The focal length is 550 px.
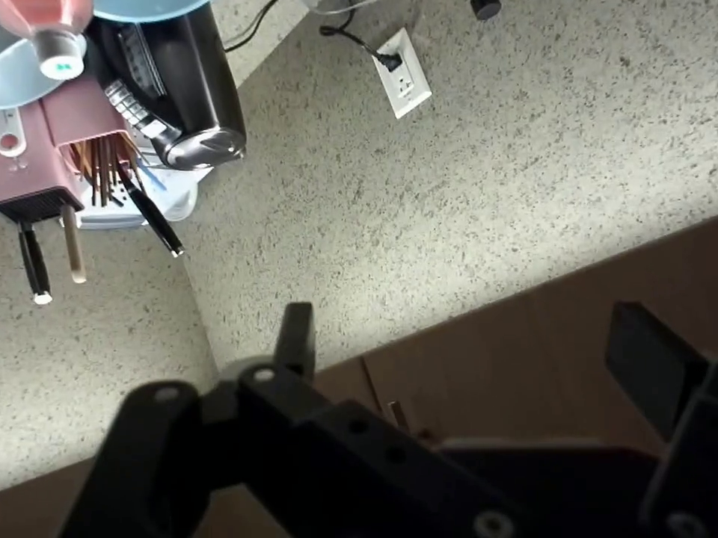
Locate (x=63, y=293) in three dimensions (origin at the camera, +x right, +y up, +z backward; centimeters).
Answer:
(-59.9, -4.9, -111.7)

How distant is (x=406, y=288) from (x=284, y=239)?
0.302m

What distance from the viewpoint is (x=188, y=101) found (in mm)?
749

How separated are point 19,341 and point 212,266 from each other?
15.48 inches

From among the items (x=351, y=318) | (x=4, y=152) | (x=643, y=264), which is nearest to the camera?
(x=643, y=264)

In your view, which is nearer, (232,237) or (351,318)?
(351,318)

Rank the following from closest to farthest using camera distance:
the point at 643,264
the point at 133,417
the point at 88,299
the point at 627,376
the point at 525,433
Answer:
the point at 133,417 < the point at 627,376 < the point at 643,264 < the point at 525,433 < the point at 88,299

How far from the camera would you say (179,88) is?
0.750 m

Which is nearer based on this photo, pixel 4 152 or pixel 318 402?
pixel 318 402

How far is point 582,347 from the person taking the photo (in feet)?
1.354

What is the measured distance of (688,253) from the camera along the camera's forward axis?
372 mm

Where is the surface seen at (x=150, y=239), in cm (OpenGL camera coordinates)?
(-49.1, 7.0, -129.9)

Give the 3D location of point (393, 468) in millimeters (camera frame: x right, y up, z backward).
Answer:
(5, -30, -82)

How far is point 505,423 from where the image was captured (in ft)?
1.494

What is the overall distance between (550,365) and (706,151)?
360 millimetres

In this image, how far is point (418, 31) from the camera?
0.836m

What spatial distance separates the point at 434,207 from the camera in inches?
33.19

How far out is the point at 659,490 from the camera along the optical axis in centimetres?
7.6

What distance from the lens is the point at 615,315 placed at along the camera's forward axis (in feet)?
0.524

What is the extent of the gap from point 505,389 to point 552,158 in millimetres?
385

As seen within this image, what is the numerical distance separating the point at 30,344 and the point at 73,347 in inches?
2.99

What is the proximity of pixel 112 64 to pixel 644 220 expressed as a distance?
0.702m

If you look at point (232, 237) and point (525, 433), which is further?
point (232, 237)
